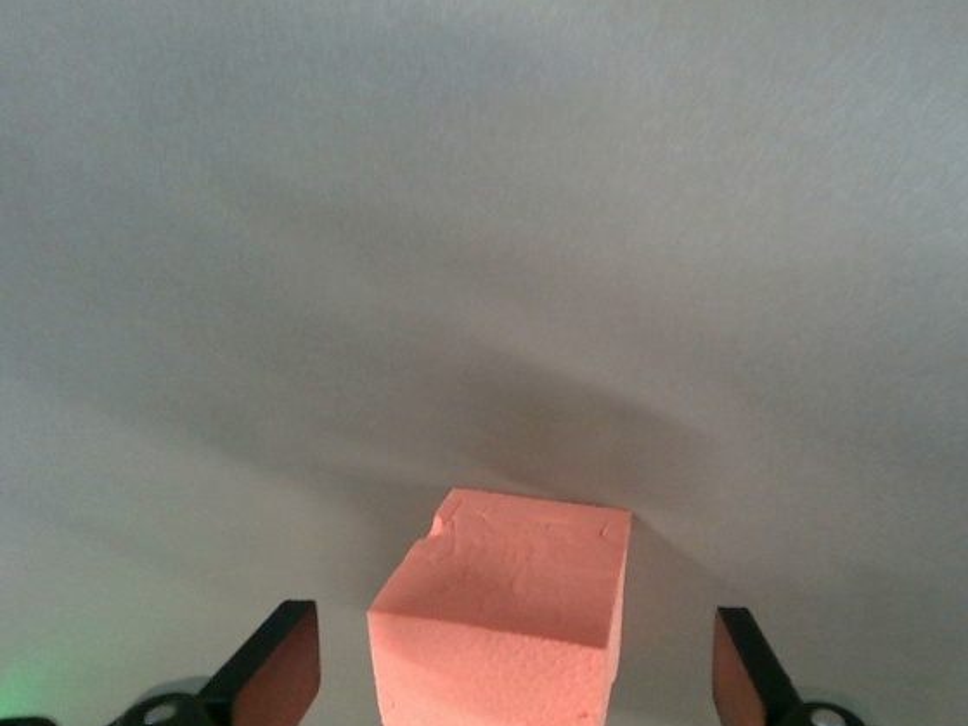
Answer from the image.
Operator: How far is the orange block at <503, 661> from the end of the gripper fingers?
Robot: roughly 0.3 inches
